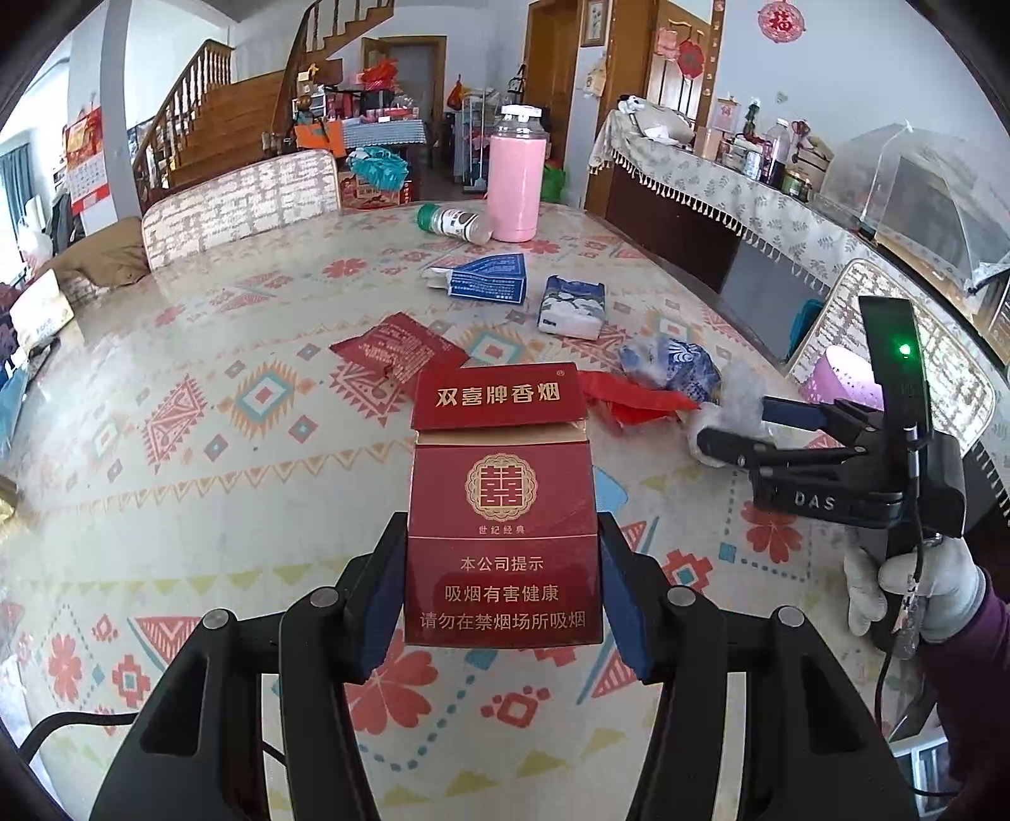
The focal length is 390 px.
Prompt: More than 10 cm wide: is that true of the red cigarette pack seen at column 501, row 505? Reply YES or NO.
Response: NO.

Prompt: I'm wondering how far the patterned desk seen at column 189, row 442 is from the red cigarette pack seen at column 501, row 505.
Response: Roughly 25.9 cm in a straight line.

